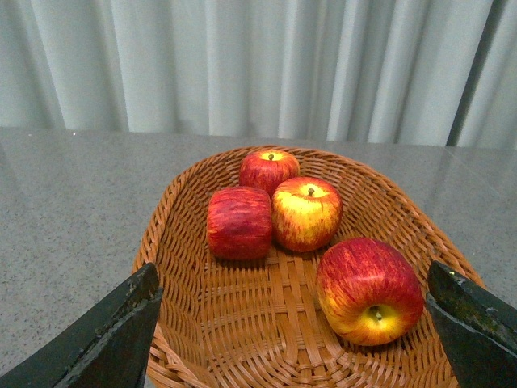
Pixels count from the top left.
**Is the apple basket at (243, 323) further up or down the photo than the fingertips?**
down

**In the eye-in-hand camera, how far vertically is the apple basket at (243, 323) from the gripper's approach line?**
down: 5.5in

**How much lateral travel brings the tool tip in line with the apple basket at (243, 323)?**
left: 0.8in

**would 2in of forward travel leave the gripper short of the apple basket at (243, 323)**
yes

